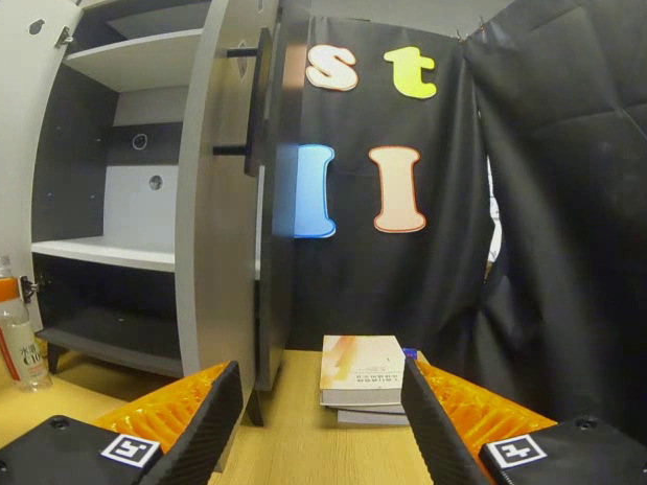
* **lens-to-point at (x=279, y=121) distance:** 42.9 centimeters.
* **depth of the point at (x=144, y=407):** 9.5 centimeters.
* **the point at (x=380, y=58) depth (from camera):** 99.2 centimeters.
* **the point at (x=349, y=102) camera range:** 95.1 centimeters.
